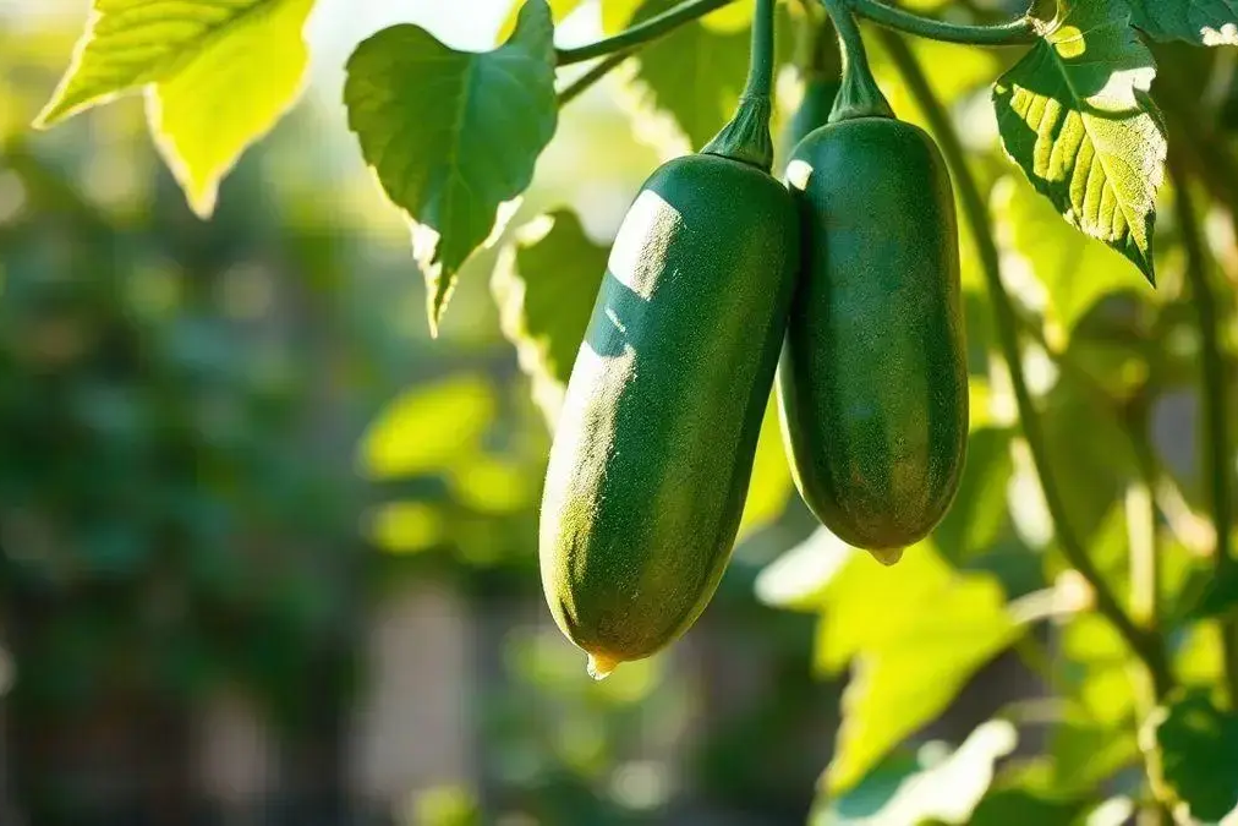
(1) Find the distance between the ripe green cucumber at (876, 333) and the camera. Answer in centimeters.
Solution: 70.6 cm
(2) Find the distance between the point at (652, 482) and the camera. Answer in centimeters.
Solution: 68.8 cm
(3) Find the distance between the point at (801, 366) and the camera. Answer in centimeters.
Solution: 73.0 cm
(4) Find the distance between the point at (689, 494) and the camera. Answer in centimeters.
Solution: 69.3 cm
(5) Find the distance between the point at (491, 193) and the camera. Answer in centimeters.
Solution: 75.1 cm
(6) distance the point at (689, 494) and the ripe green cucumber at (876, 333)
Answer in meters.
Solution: 0.072 m
